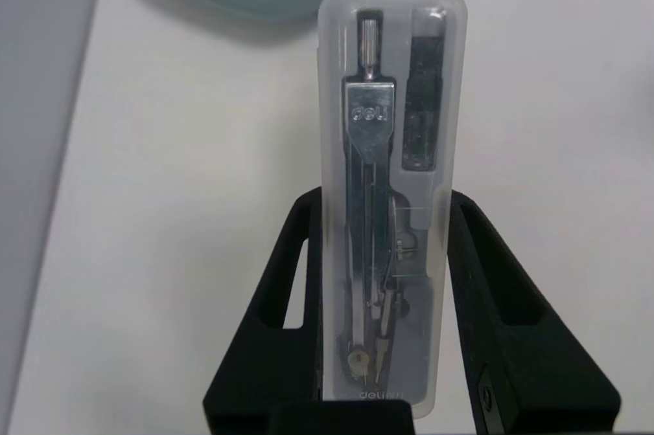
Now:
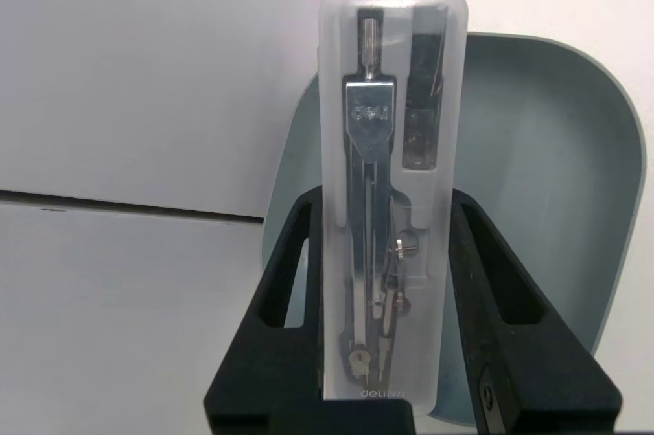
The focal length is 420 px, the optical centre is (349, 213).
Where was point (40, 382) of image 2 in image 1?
out of view
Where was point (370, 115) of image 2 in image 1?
moved
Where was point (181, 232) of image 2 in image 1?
out of view
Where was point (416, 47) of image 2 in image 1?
moved
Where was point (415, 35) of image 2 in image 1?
moved
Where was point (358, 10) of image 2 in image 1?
moved
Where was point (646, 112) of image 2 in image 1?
out of view
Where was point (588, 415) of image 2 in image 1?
on the gripper
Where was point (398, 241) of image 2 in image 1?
moved
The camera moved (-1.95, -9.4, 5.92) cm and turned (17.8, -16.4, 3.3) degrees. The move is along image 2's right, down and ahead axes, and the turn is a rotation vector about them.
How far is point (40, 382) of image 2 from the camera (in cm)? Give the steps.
Match in image 1: out of view, so can't triangulate
Estimated depth ≈ 14.7 cm
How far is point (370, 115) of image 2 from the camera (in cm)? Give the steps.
Match in image 1: it moved, so can't triangulate
Estimated depth ≈ 13.0 cm
